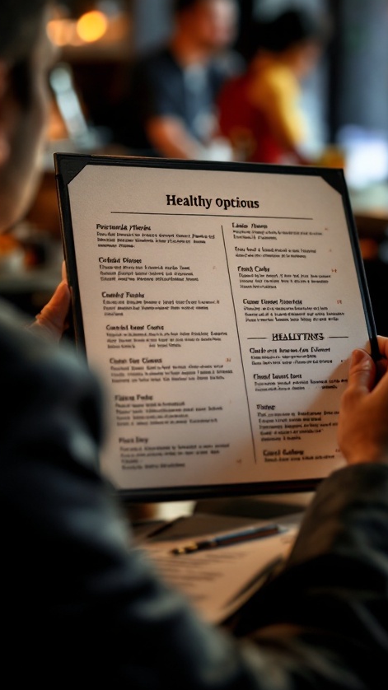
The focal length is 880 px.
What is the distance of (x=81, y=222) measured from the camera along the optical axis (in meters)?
0.96

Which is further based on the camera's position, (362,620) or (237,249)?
(237,249)

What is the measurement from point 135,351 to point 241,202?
0.77 ft

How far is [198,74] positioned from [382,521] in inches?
198

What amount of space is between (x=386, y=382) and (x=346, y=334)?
0.59ft

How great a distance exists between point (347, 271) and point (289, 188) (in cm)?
12

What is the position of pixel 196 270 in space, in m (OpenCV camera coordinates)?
(0.00, -0.08, 0.99)

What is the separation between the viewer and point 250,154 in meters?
4.26

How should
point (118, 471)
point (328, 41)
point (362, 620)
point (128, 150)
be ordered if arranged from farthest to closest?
point (328, 41) → point (128, 150) → point (118, 471) → point (362, 620)

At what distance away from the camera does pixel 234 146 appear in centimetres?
440

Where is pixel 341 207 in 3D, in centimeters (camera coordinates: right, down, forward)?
(18, -17, 107)

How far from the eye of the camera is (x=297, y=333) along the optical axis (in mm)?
1001

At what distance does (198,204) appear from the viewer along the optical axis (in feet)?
3.33

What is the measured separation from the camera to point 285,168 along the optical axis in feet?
3.53

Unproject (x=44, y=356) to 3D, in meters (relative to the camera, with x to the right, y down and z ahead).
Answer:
(-0.08, 0.01, 0.50)

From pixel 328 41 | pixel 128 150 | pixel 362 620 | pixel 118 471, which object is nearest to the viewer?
pixel 362 620

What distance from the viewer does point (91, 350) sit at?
919 mm

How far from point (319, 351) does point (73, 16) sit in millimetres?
6691

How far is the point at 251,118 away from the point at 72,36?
4.11 m

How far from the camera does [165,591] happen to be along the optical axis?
53cm

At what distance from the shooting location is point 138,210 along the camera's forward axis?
0.99 m

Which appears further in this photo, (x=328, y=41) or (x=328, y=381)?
(x=328, y=41)

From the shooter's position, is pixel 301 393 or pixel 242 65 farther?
pixel 242 65
